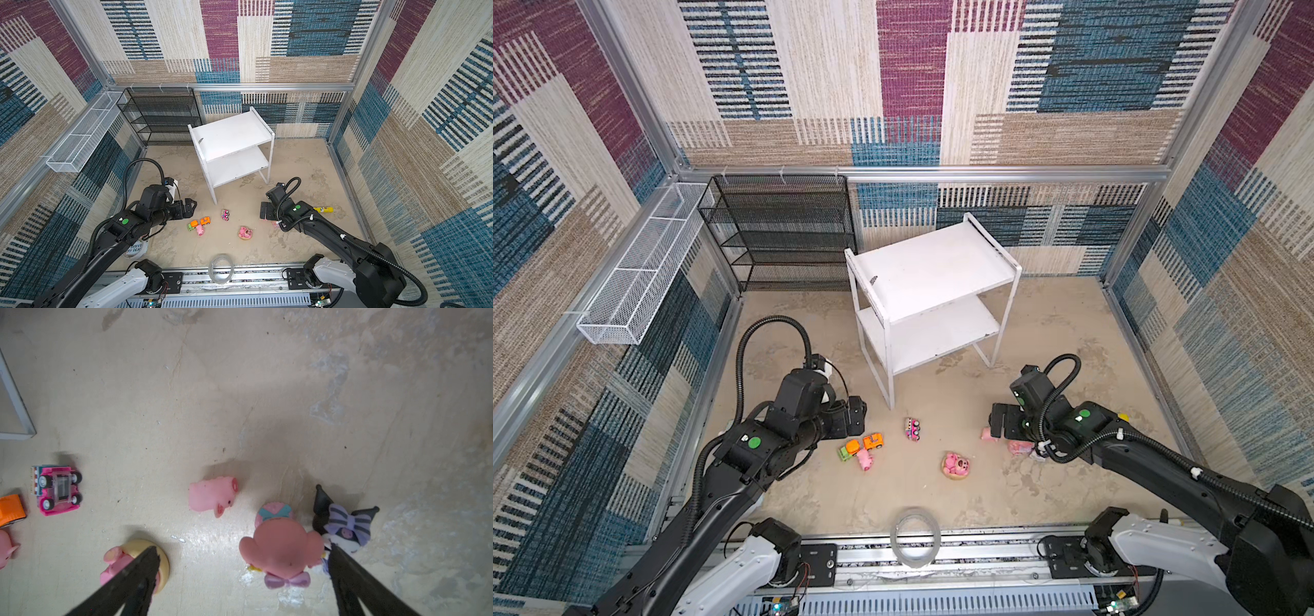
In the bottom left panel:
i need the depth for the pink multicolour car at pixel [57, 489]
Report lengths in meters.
0.185

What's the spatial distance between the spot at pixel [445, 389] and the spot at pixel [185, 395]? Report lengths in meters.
0.224

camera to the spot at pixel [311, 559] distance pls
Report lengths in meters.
0.113

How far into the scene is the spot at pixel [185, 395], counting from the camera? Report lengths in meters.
0.177

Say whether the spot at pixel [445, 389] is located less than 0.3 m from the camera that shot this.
Yep.

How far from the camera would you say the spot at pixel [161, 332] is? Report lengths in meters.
0.179

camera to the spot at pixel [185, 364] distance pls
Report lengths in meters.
0.175

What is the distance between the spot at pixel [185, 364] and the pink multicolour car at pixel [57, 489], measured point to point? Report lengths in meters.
0.186

